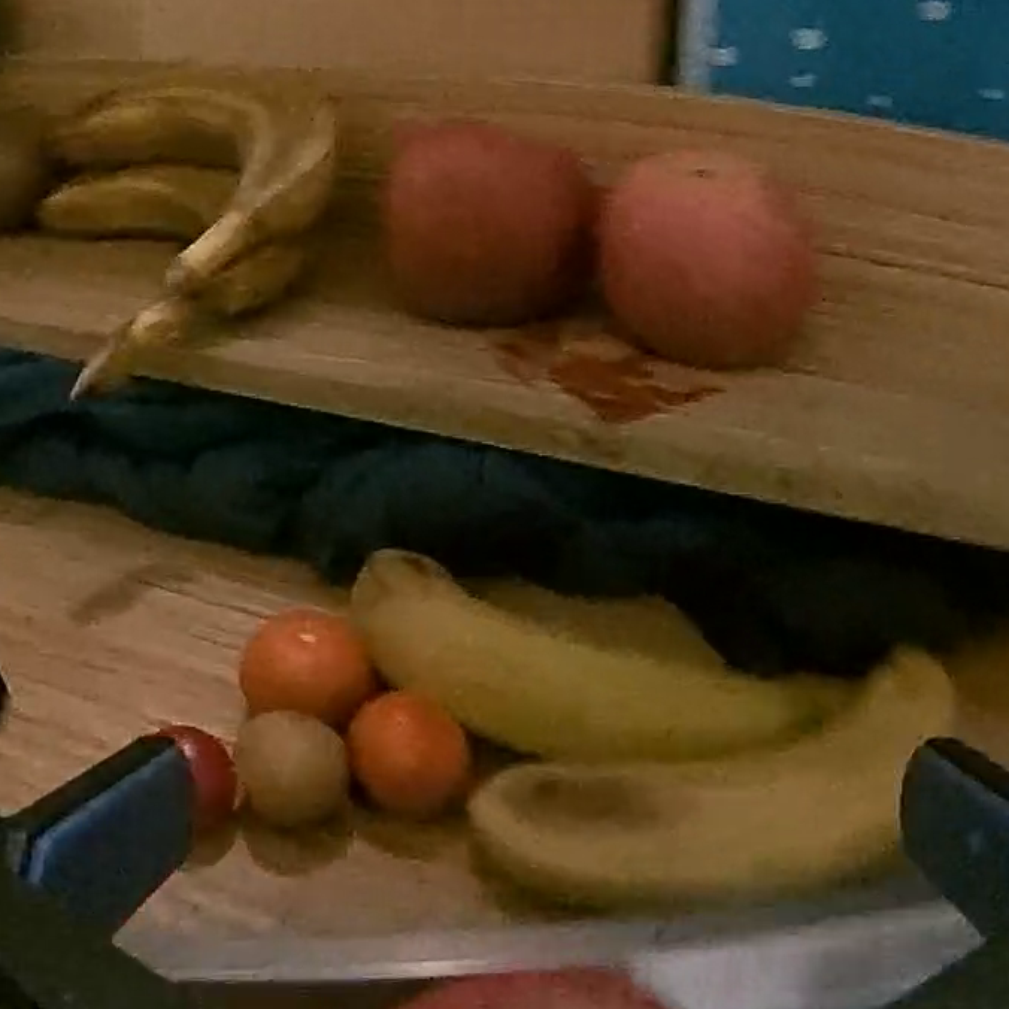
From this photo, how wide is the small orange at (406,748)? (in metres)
about 0.030 meters
